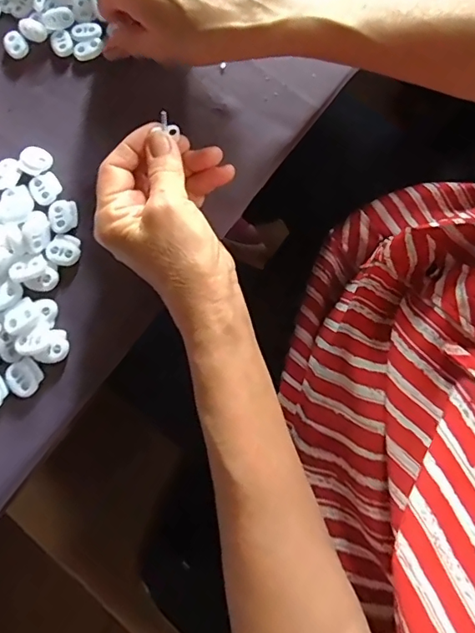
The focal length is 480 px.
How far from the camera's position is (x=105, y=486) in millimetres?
551

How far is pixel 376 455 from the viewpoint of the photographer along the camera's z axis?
1.053 feet

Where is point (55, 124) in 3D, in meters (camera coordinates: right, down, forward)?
(-0.133, -0.142, 0.330)

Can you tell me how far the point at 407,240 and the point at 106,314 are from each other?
20.9cm

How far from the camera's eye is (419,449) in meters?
0.301

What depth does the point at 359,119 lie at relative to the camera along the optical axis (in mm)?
433

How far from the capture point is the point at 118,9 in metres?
0.267

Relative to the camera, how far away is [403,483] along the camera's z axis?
303 millimetres

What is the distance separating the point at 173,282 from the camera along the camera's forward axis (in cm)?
26.6

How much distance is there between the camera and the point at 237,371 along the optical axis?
11.07 inches

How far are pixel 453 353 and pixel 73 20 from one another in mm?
350

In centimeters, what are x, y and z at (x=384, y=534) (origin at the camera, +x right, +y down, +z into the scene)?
(8.6, 11.2, 32.9)

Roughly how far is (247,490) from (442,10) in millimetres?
283

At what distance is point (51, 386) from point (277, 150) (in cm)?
20.9

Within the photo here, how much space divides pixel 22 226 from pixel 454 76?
0.974 feet

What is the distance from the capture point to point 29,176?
327 millimetres

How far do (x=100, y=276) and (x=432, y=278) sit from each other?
0.739 feet

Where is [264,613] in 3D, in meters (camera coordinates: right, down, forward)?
(0.015, 0.128, 0.290)
